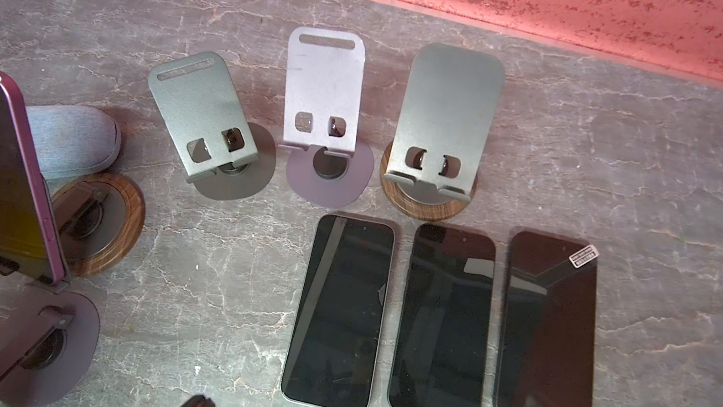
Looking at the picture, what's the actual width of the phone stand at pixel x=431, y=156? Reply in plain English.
Approximately 0.067m.

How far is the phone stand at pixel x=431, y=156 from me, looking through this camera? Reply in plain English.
Somewhere near 0.250m.

